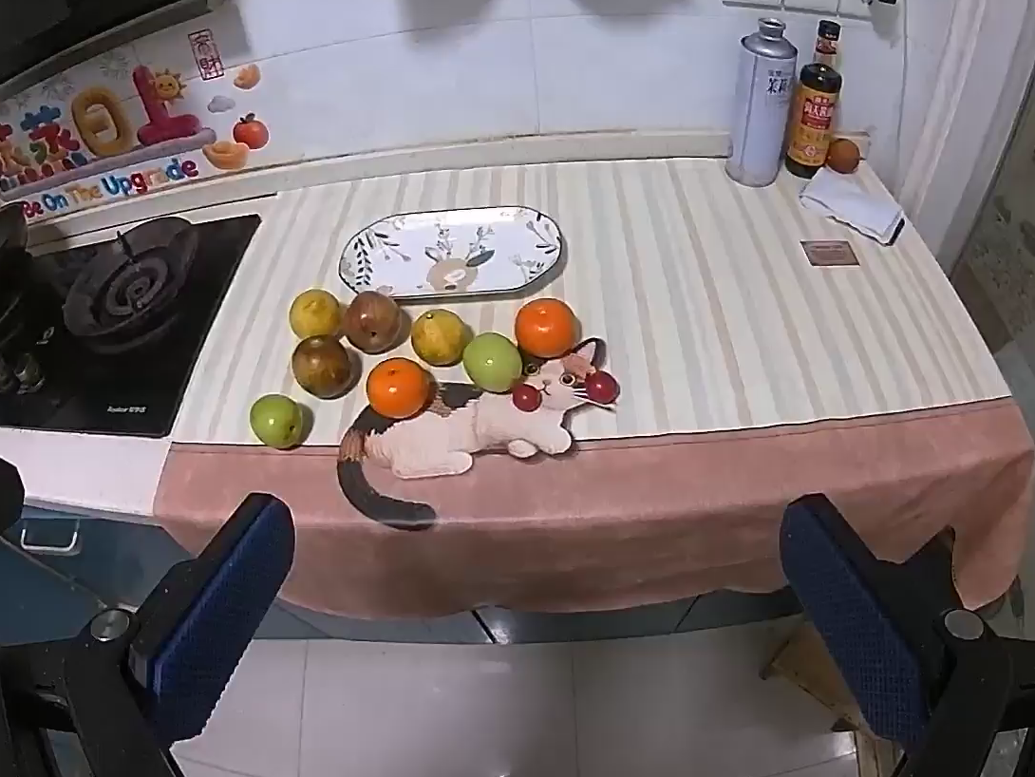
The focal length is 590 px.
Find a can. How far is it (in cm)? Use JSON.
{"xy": [760, 104], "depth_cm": 71.3}
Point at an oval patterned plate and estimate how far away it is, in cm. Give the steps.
Pixel: (451, 253)
Endpoints: (337, 264), (566, 247)
Size in the image = sqrt((566 - 337)**2 + (264 - 247)**2) = 230 px
Physical size ~ 29.0 cm
Depth = focal length * physical size / size in the image = 590 * 29.0 / 230 = 74.4 cm
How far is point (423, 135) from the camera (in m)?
0.849
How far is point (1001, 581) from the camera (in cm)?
58.6
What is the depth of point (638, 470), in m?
0.533
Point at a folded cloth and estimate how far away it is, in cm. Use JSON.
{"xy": [852, 210], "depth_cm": 74.2}
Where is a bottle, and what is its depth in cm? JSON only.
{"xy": [814, 120], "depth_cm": 74.5}
